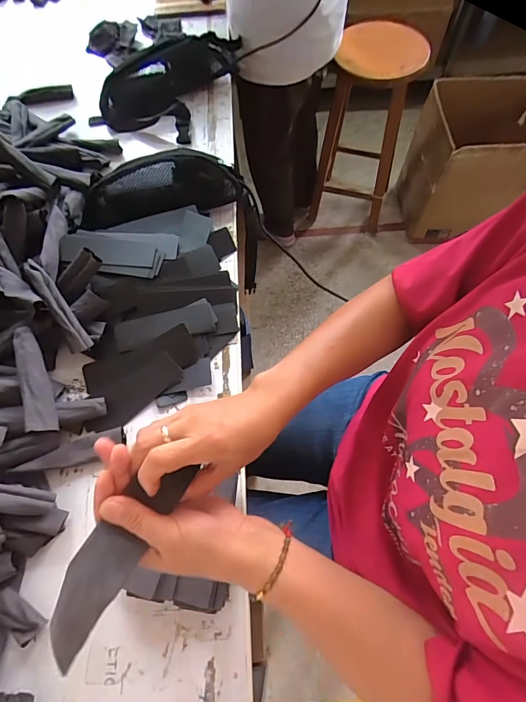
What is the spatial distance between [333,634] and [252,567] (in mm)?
82

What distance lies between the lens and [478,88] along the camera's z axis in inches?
51.41

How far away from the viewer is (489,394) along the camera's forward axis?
0.907 feet

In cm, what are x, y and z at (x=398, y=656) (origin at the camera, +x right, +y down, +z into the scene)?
(11.1, 25.0, 31.7)

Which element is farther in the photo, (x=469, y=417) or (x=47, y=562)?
(x=47, y=562)

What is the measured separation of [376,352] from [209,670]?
40.8 centimetres

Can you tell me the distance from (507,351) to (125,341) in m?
0.501

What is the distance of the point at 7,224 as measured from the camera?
0.597 meters

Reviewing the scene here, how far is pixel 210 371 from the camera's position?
1.932 ft

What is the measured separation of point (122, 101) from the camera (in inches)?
32.54

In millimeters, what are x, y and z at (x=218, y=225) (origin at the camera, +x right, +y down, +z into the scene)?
(-80, -224, 691)

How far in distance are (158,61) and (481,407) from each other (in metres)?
0.912

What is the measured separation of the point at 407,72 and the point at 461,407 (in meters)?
1.206

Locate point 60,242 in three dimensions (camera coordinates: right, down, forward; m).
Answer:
(-0.322, -0.173, 0.617)

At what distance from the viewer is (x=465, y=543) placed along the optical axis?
0.264 m

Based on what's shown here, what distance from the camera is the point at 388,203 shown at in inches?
66.33

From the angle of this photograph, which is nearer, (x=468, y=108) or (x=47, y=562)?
(x=47, y=562)

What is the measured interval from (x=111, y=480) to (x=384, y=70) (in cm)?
124.6

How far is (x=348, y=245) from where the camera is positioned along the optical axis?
5.365 feet

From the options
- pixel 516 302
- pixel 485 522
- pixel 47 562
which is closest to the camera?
pixel 485 522

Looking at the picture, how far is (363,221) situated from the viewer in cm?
169.7

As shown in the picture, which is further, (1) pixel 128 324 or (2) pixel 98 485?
(1) pixel 128 324

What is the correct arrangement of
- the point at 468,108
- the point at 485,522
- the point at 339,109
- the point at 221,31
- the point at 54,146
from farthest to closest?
the point at 339,109
the point at 468,108
the point at 221,31
the point at 54,146
the point at 485,522
